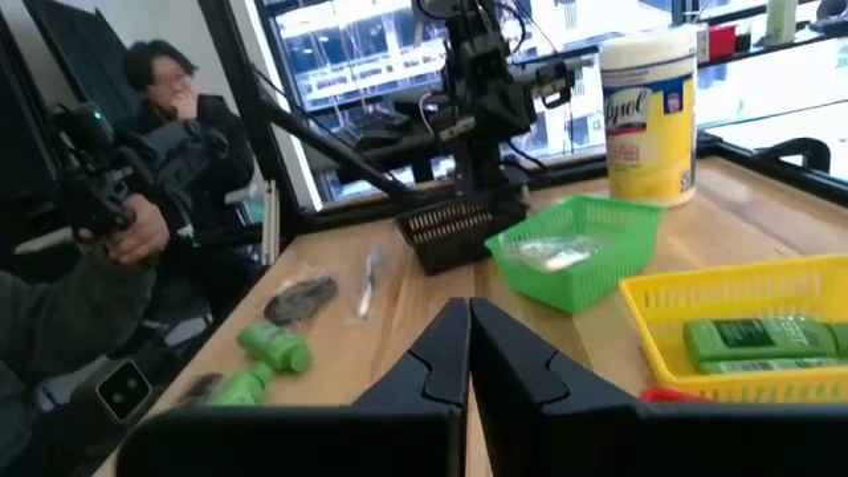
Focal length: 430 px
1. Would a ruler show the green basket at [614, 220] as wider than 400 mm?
No.
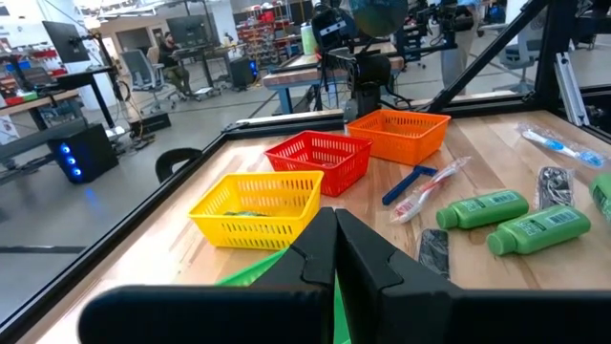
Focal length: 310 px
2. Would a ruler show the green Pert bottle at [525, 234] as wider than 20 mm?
Yes.
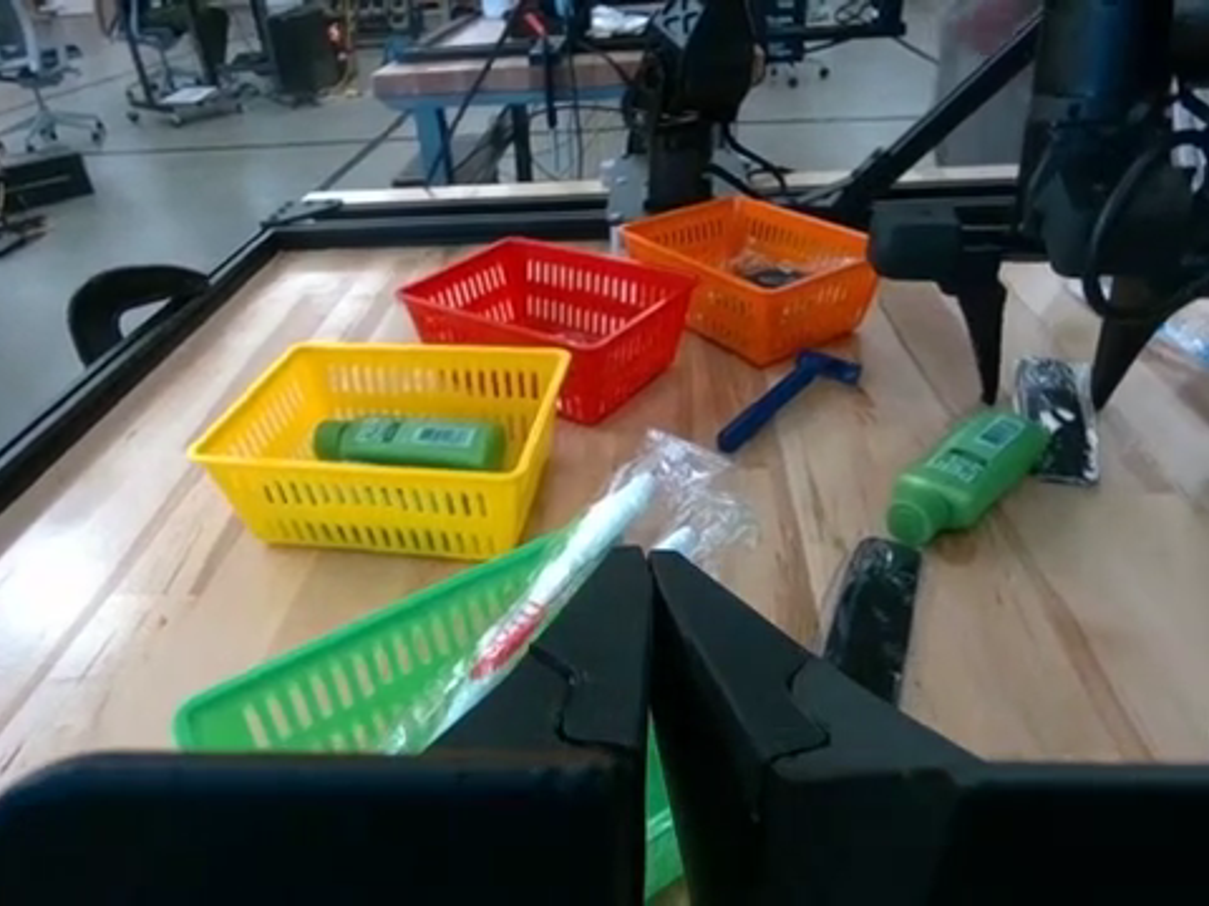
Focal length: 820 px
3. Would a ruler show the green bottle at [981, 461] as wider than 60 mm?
No.
